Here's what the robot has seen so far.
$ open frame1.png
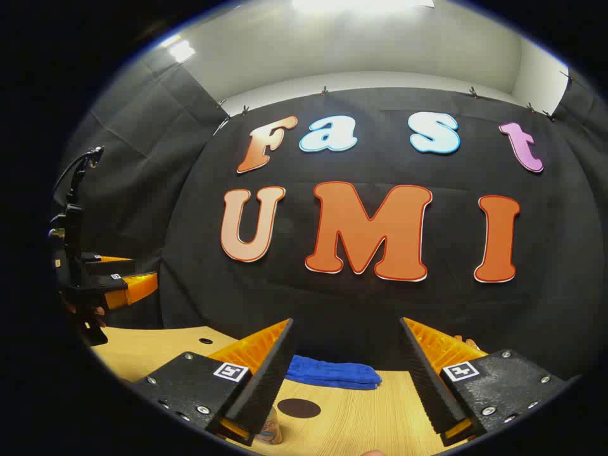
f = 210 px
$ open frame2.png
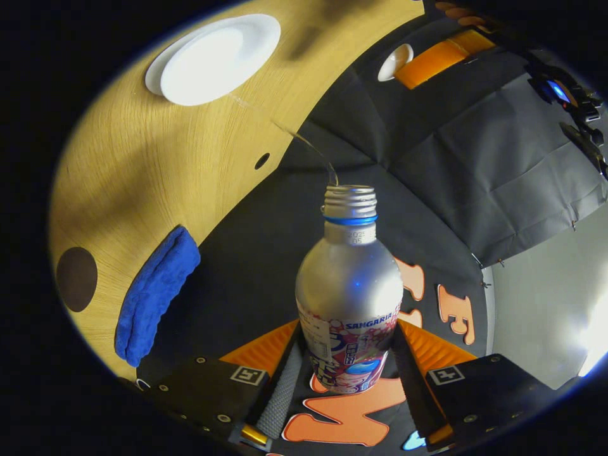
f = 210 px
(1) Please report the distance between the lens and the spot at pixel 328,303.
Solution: The camera is separated from the spot at pixel 328,303 by 8.6 cm.
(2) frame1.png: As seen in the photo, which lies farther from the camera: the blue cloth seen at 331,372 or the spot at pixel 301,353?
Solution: Seen from the camera, of the blue cloth seen at 331,372 and the spot at pixel 301,353 the further one is the spot at pixel 301,353.
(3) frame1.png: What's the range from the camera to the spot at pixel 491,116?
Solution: The estimated depth of the spot at pixel 491,116 from the camera is 41.2 cm.
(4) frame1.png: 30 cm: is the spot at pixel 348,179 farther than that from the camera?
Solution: yes
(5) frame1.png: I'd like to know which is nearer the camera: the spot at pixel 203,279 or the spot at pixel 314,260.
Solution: Comparing the spot at pixel 203,279 with the spot at pixel 314,260, the nearer to the camera is the spot at pixel 314,260.
